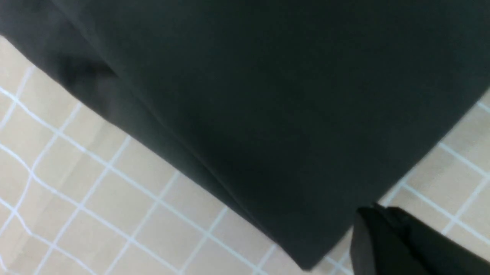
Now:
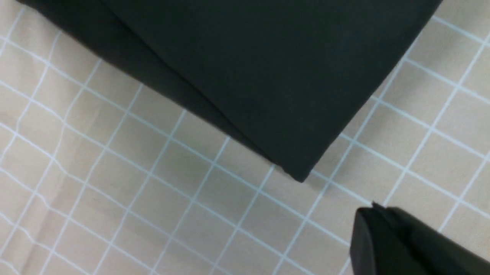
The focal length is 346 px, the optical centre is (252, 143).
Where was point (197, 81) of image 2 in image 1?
[196, 142]
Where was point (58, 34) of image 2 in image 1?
[30, 68]
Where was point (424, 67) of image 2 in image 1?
[453, 151]
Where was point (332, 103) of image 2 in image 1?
[349, 183]
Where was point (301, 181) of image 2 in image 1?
[308, 268]
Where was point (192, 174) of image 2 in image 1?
[181, 245]
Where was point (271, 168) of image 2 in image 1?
[273, 246]
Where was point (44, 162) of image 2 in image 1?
[4, 214]
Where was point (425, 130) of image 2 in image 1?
[447, 219]
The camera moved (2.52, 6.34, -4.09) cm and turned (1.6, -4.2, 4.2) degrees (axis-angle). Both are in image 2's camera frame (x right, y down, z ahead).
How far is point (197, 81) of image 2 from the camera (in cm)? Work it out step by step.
Same point in image 1: (196, 142)
Lens distortion: small
Without the rotation = (196, 142) rotated by (-1.6, 4.2, -4.2) degrees = (222, 155)
Shift in y = 155 - 81 = 74 px
Pixels from centre = 155 - 143 = 12 px
Depth = (focal length * move down - pixels from centre * move ahead) / shift = (346 * 6.34 - 12 * (-4.09)) / 74 = (2193.64 - (-49.08)) / 74 = 2242.72 / 74 = 30.3 cm
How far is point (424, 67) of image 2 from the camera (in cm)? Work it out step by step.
Same point in image 1: (453, 151)
Lens distortion: small
Without the rotation = (453, 151) rotated by (-1.6, 4.2, -4.2) degrees = (489, 145)
Shift in y = 145 - 67 = 78 px
Pixels from centre = 145 - 143 = 2 px
Depth = (focal length * move down - pixels from centre * move ahead) / shift = (346 * 6.34 - 2 * (-4.09)) / 78 = (2193.64 - (-8.18)) / 78 = 2201.82 / 78 = 28.2 cm
